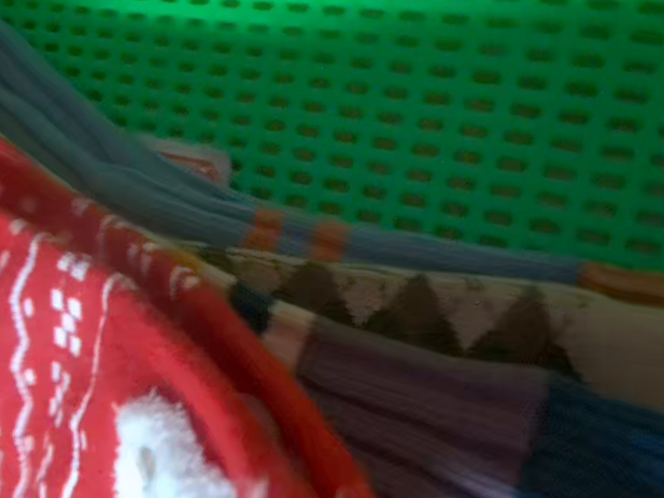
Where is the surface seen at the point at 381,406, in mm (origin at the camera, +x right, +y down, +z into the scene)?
(10, 31, 121)

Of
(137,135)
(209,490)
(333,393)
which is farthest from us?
(137,135)

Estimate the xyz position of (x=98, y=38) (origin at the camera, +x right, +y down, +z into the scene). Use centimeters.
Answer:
(-8.6, -7.0, 21.8)

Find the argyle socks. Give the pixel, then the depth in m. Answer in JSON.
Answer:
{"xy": [457, 312], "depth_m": 0.135}

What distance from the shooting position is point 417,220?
0.18 m

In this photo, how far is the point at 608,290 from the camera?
0.431ft

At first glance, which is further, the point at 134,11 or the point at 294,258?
the point at 134,11

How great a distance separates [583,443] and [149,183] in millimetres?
139

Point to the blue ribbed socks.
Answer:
(35, 101)

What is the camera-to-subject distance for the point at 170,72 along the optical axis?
20.7 cm

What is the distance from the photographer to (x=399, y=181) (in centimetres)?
18.2

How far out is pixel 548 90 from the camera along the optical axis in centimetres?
17.1

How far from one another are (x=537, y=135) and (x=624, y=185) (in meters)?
0.03

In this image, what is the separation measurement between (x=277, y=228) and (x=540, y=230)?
0.237 feet

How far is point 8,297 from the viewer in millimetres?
132

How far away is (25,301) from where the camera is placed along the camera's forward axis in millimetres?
129

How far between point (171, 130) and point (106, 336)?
109 mm

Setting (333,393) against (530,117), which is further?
(530,117)

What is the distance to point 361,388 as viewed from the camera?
0.407 feet
